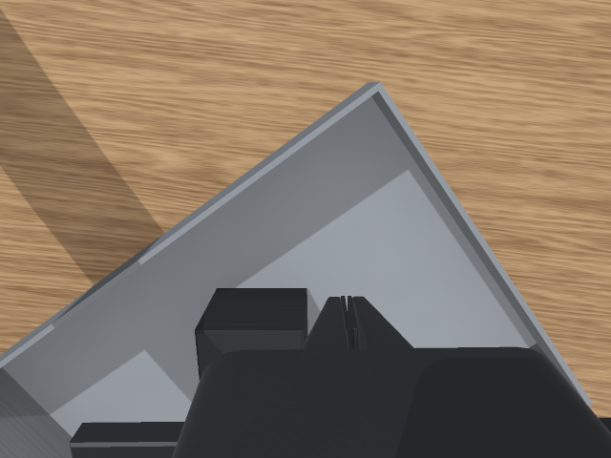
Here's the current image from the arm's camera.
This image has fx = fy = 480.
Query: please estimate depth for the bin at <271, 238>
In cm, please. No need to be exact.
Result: About 27 centimetres
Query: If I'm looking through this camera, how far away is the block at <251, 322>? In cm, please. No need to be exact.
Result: About 24 centimetres
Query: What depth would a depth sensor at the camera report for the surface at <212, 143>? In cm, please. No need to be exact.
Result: About 26 centimetres
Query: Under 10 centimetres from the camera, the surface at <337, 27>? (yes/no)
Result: No
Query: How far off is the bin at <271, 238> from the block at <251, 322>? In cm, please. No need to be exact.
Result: About 5 centimetres
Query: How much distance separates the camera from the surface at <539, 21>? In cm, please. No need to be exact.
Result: About 24 centimetres
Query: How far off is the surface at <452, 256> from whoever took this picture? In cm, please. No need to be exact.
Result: About 27 centimetres
